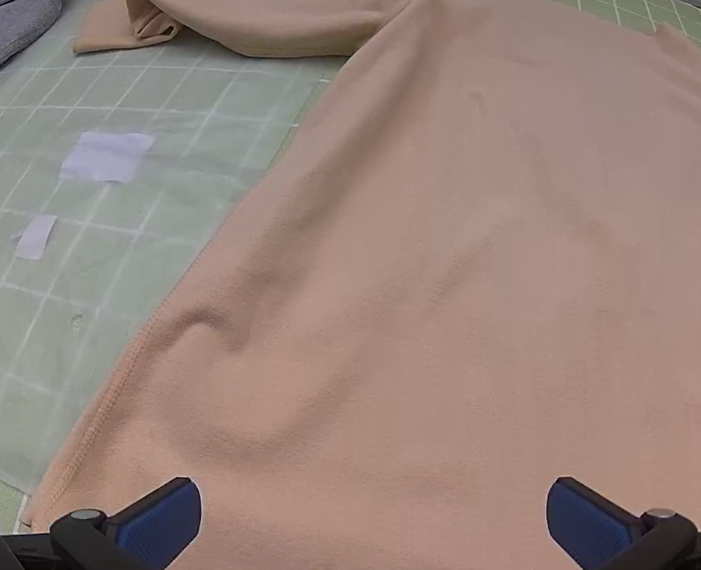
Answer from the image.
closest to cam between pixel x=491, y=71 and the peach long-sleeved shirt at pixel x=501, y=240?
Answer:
the peach long-sleeved shirt at pixel x=501, y=240
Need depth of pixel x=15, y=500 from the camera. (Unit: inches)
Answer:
7.4 inches
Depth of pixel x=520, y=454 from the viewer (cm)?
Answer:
19.7 centimeters
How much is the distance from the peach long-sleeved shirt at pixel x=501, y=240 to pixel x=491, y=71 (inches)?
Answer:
5.7 inches
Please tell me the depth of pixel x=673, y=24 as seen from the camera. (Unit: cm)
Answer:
40.0 centimeters
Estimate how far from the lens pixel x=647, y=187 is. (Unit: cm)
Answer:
27.0 centimeters
